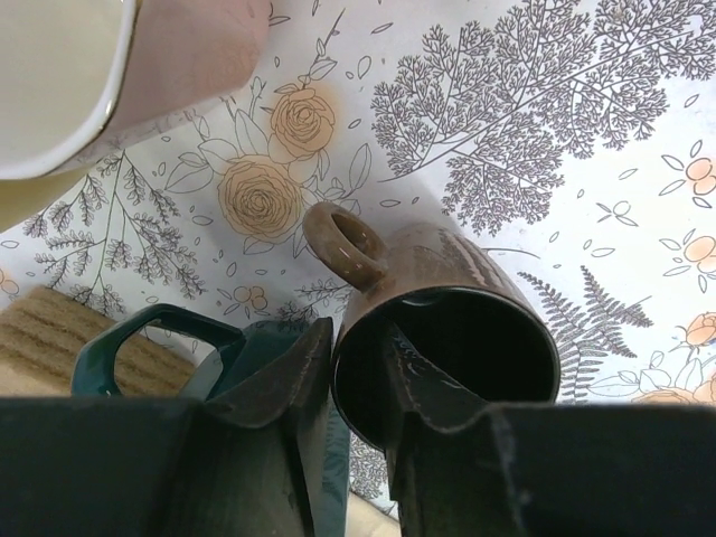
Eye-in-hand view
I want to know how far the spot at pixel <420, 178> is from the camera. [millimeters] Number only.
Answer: 189
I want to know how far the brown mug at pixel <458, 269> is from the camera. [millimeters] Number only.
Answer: 125
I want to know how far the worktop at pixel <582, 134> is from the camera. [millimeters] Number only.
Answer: 175
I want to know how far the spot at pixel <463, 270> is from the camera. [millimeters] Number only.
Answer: 124
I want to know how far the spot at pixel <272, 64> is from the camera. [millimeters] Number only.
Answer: 175
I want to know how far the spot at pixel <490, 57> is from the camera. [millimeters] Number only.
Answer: 167
